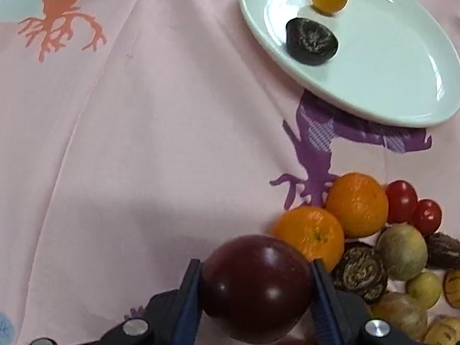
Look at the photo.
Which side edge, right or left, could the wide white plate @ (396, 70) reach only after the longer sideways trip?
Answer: Left.
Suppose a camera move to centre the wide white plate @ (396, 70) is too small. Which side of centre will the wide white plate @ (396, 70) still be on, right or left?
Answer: Right.
